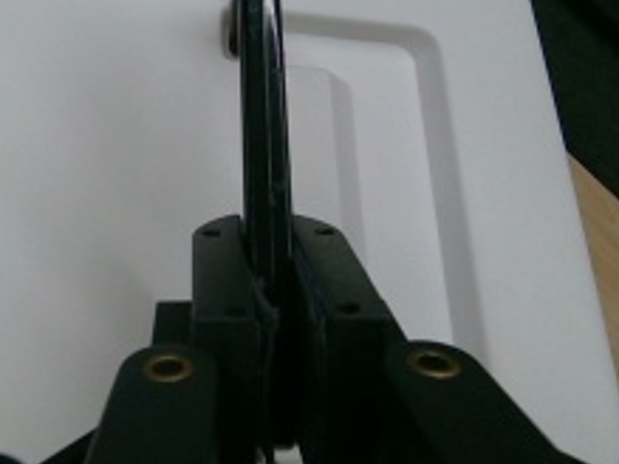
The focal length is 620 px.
> From the camera's point of view, which is nearer: point (510, 442) or point (284, 431)?
(a) point (510, 442)
(b) point (284, 431)
(a) point (510, 442)
> What's the distance to point (589, 43) from the camera position?
(a) 101.4 centimetres
(b) 157.7 centimetres
(c) 65.2 centimetres
(b) 157.7 centimetres
> How do point (323, 420) and point (600, 233) compare, which is closer to the camera?
(a) point (323, 420)
(b) point (600, 233)
(a) point (323, 420)
